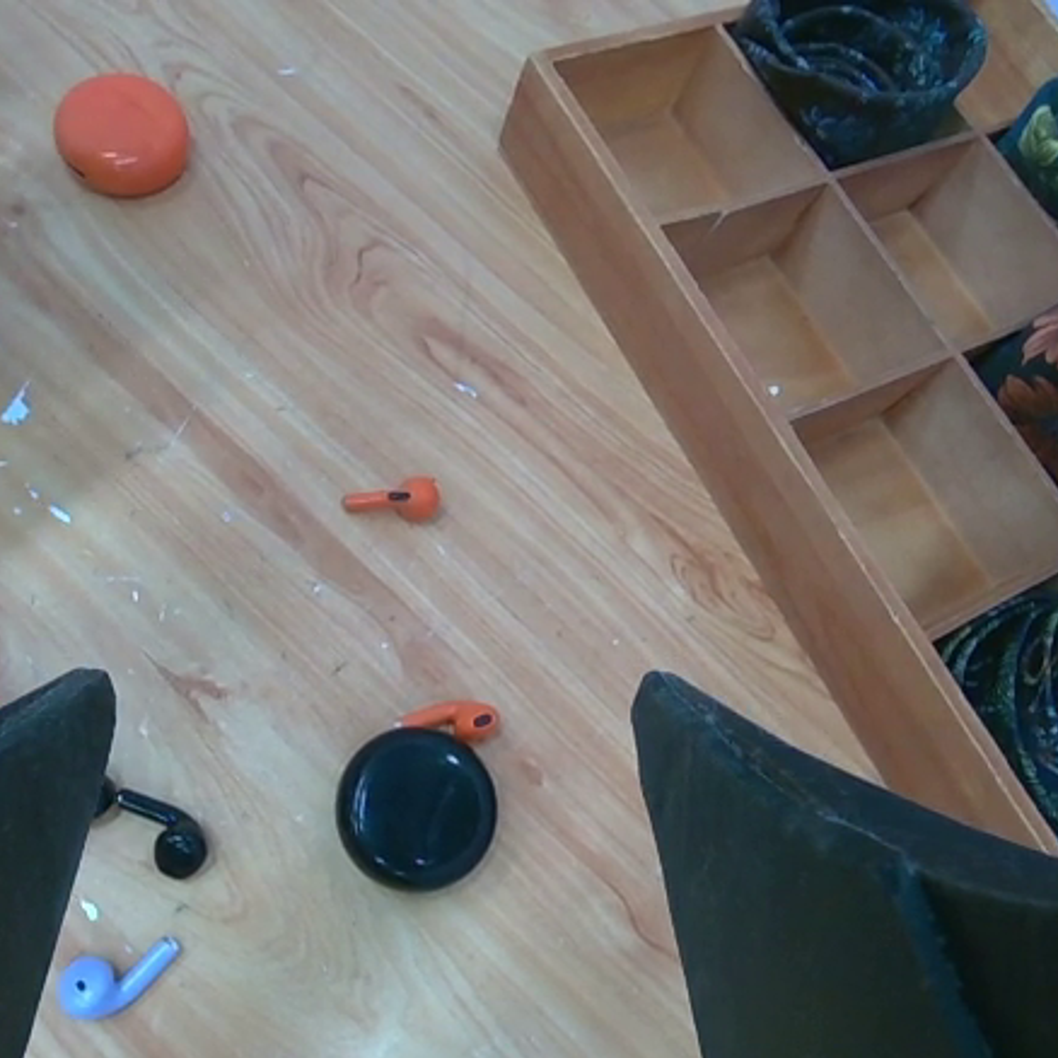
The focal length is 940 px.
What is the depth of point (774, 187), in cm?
38.0
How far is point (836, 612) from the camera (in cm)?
31.8
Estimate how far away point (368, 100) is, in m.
0.40
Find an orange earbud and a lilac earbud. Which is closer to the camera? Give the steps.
Orange earbud: at (474, 718), depth ~ 29.8 cm
Lilac earbud: at (92, 991), depth ~ 25.2 cm
Depths: 25.2 < 29.8
Answer: lilac earbud
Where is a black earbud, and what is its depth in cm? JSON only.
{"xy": [179, 846], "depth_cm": 27.1}
